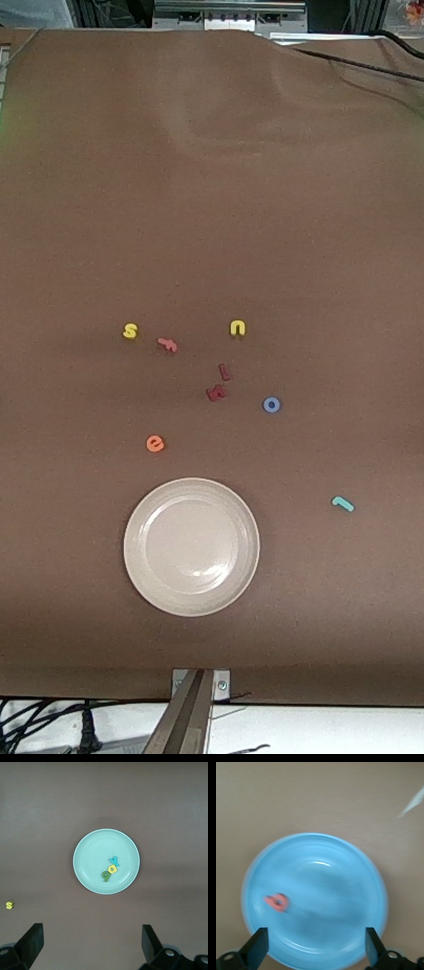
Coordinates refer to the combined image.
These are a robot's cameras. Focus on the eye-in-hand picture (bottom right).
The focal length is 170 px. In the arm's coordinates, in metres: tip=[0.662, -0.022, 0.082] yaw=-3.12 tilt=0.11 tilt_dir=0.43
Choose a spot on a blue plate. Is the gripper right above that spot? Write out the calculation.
Blue plate: pixel (331, 883)
Going straight down, the gripper lands at: (326, 902)
Offset right in the image ≈ 0.008 m
Offset up in the image ≈ 0.027 m
Image right, in the arm's axes = (cos(yaw), sin(yaw)) = (cos(-3.12), sin(-3.12)) = (-1.000, -0.022)
Image up, in the arm's axes = (-sin(yaw), cos(yaw)) = (0.022, -1.000)
Move = offset right * image right + offset up * image up = 0.008 * (-1.000, -0.022) + 0.027 * (0.022, -1.000) = (-0.007, -0.027) m
Goal = tip + move = (0.662, -0.022) + (-0.007, -0.027) = (0.655, -0.049) m
Length of the move = sqrt((-0.007)^2 + (-0.027)^2) = 0.028 m
Lined up (within 0.02 m)? 0.028 >= 0.02, so no
